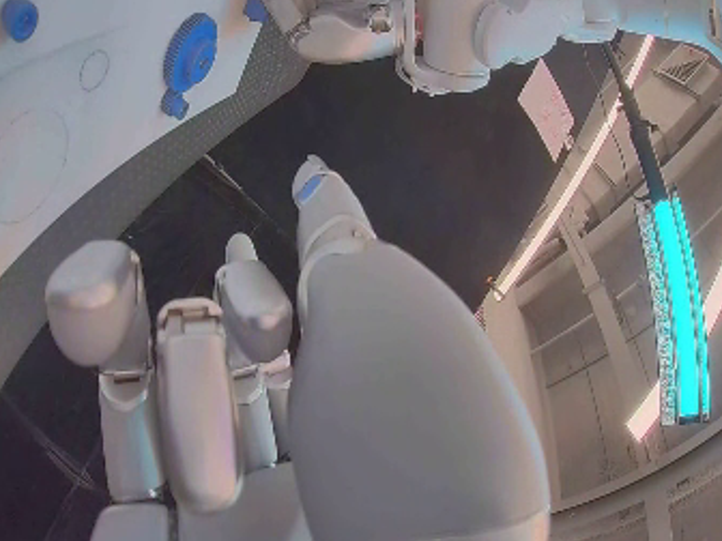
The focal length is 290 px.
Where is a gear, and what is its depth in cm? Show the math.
Location: (188, 54)
Opposite edges: (173, 89), (209, 18)
Apparent size = sqrt((209 - 173)^2 + (89 - 18)^2) = 80 px
Actual size: about 5.8 cm
Depth = focal length * actual size / apparent size = 290 * 5.8 / 80 = 21.0 cm
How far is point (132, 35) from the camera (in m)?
0.138
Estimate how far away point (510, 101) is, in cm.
94.2
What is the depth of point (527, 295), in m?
2.718
